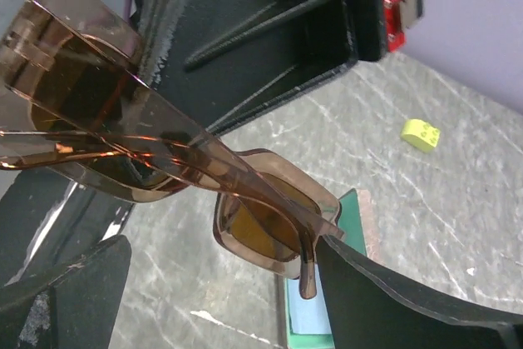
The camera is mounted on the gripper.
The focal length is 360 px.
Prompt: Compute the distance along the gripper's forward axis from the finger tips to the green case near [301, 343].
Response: Around 0.05 metres

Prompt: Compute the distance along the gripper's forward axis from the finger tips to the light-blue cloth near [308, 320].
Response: Around 0.07 metres

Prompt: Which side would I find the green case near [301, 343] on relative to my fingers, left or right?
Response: Right

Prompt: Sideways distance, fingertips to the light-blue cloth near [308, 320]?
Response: Right: 0.09 metres

